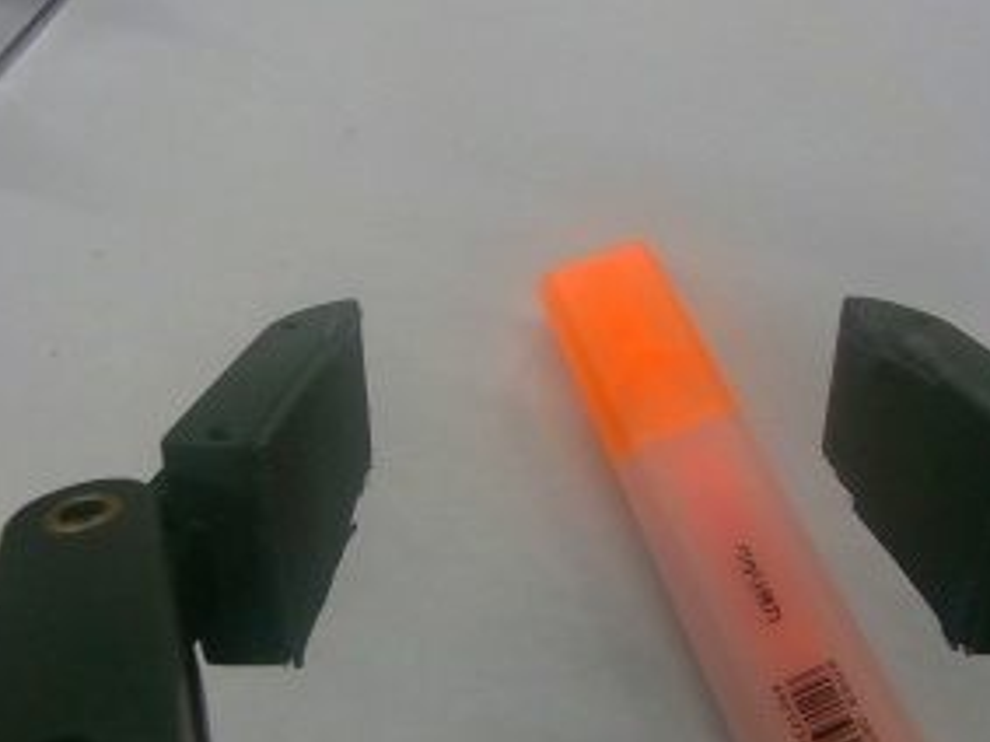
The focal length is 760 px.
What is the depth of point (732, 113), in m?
0.18
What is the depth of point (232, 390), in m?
0.08
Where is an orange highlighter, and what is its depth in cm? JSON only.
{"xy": [806, 694], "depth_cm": 11.1}
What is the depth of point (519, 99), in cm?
19.0
